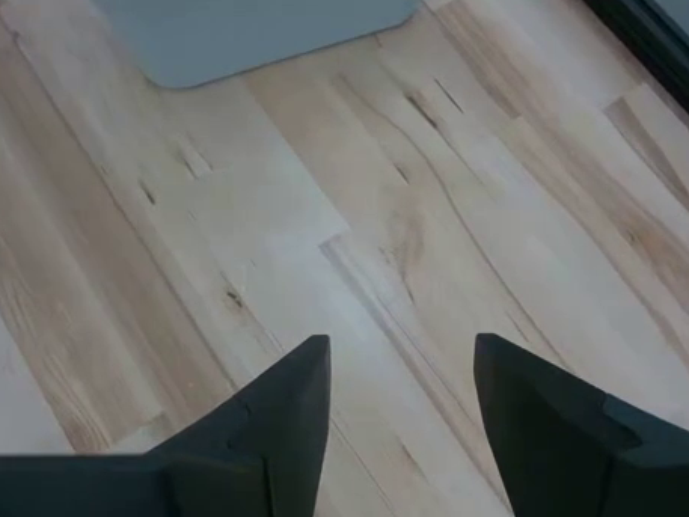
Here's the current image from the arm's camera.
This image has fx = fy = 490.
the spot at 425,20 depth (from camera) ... 317 mm.
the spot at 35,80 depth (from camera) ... 289 mm.
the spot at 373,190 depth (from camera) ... 281 mm.
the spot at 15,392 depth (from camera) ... 240 mm.
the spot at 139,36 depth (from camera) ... 300 mm.
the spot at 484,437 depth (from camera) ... 246 mm.
